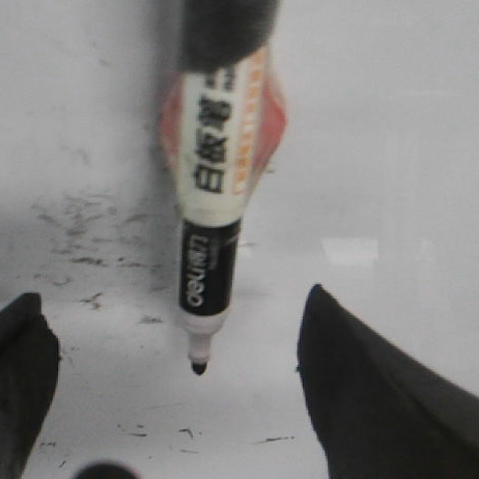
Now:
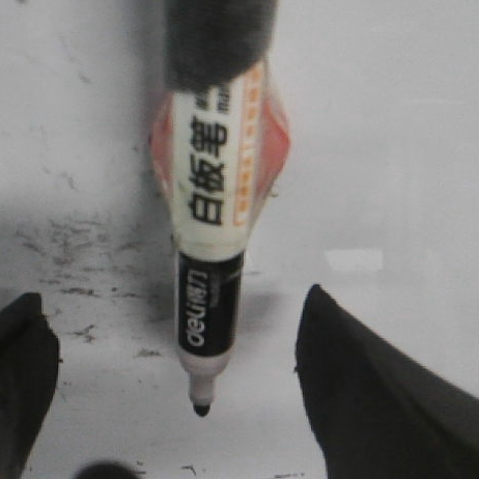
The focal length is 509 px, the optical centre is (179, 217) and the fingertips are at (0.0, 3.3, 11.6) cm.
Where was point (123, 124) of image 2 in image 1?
[136, 105]
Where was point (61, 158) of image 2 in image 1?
[77, 135]
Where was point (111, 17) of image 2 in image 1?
[131, 5]
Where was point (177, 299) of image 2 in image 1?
[179, 264]
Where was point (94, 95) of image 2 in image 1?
[111, 78]
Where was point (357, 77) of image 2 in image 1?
[354, 65]
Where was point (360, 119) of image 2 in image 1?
[355, 105]
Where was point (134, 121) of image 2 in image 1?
[146, 102]
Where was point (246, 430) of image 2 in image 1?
[240, 394]
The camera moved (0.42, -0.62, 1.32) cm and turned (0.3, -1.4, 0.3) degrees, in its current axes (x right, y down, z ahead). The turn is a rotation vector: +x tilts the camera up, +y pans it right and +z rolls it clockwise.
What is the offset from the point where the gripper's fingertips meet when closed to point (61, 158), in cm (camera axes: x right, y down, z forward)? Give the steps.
Same point in image 1: (77, 135)
Lens distortion: small
Corrected for the turn = (77, 135) rotated by (-0.3, 1.4, -0.3) degrees = (90, 139)
Shift in x = 90 - 61 = 29 px
Pixels from centre = 90 - 179 = -89 px
Depth = (focal length * move right - pixels from centre * move ahead) / shift = (509 * 0.42 - (-89) * 1.32) / 29 = (213.78 - (-117.48)) / 29 = 331.26 / 29 = 11.4 cm
Right of the camera = (x - centre x) * depth / focal length = (61 - 179) * 11.4 / 509 = -2.6 cm
Down from the camera = (y - centre y) * depth / focal length = (158 - 217) * 11.4 / 509 = -1.3 cm
From the fingertips = (right, down, depth) - fingertips = (-2.6, -1.3, 11.4) - (0.0, 3.3, 11.6) = (-2.6, -4.6, -0.2) cm
If I closed now, would that point be between the fingertips? no
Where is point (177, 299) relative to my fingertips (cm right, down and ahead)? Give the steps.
Same point in image 1: (179, 264)
Lens distortion: small
Corrected for the turn = (179, 264) rotated by (-0.3, 1.4, -0.3) degrees = (192, 267)
Shift in y = 267 - 299 = -32 px
Pixels from centre = 267 - 217 = 50 px
Depth = (focal length * move down - pixels from centre * move ahead) / shift = (509 * (-0.62) - 50 * 1.32) / (-32) = (-315.58 - 66) / (-32) = -381.58 / (-32) = 11.9 cm
Right of the camera = (x - centre x) * depth / focal length = (177 - 179) * 11.9 / 509 = 0.0 cm
Down from the camera = (y - centre y) * depth / focal length = (299 - 217) * 11.9 / 509 = 1.9 cm
From the fingertips = (right, down, depth) - fingertips = (0.0, 1.9, 11.9) - (0.0, 3.3, 11.6) = (0.0, -1.4, 0.3) cm
If I closed now, would that point be between the fingertips? maybe
